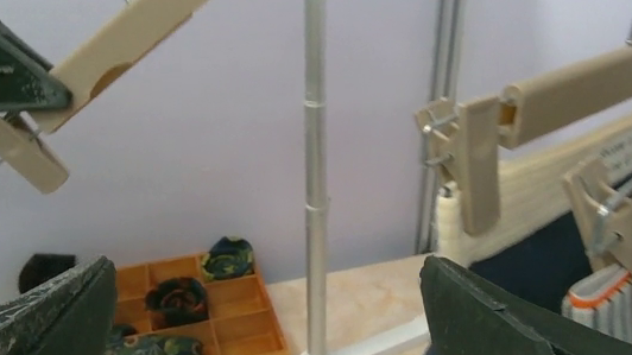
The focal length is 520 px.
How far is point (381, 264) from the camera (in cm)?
90.5
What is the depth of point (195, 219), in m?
0.837
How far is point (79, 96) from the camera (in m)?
0.311
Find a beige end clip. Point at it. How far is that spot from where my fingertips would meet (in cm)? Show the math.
Where the fingertips would meet: pixel (273, 267), depth ≈ 14.9 cm
Beige end clip: pixel (7, 135), depth ≈ 31.4 cm
Ahead = object depth − fingertip depth = 31.4 − 14.9 = 16.5 cm
Right of the fingertips ≈ -16.7 cm
Down from the fingertips ≈ -5.7 cm
Distance = √(ahead² + right² + down²) = √(16.5² + (-16.7)² + (-5.7)²) = 24.2 cm
